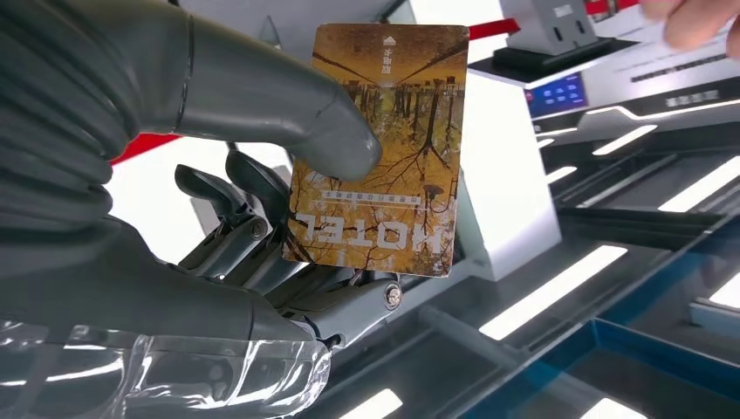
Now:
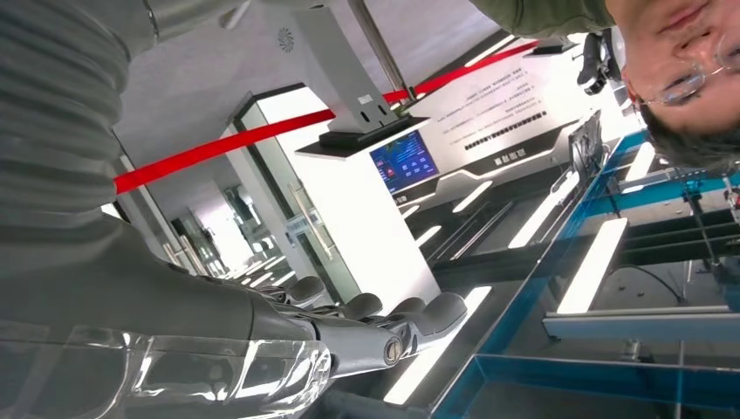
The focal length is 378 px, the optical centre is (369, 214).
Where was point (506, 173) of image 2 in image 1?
[679, 118]
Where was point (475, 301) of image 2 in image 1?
[601, 261]
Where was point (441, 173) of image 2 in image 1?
[590, 106]
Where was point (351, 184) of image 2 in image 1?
[491, 106]
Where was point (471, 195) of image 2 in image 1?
[623, 138]
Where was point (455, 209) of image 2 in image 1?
[596, 151]
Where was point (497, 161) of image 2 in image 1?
[671, 101]
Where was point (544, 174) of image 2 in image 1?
[731, 127]
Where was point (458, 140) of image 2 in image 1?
[625, 68]
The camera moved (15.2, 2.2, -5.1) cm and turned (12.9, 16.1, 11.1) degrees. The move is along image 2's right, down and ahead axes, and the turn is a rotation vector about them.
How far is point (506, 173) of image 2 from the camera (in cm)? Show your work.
Same point in image 1: (679, 118)
Lens distortion: small
Without the rotation = (679, 118) rotated by (-12.9, -16.1, -11.1) degrees = (512, 175)
Parallax in x = 512 - 506 = 6 px, too small to triangulate
Depth by eye ≈ 829.5 cm
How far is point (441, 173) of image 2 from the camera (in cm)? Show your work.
Same point in image 1: (590, 106)
Lens distortion: small
Without the rotation = (590, 106) rotated by (-12.9, -16.1, -11.1) degrees = (446, 175)
Parallax in x = 446 - 441 = 5 px, too small to triangulate
Depth by eye ≈ 902.6 cm
